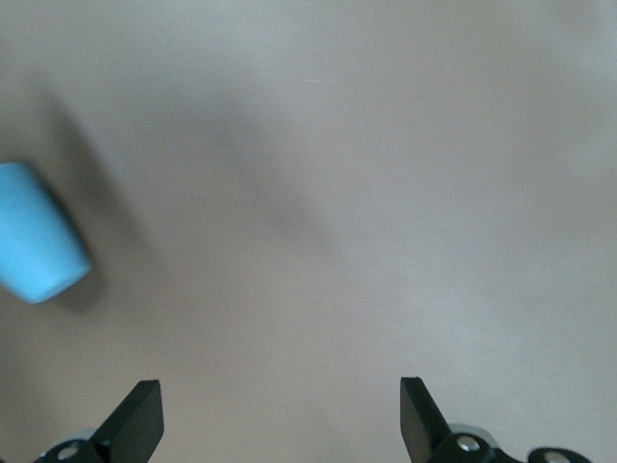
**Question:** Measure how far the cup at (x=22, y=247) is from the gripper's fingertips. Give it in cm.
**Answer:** Distance is 27.3 cm.

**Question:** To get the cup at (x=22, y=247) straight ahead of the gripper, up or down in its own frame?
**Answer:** Move up.

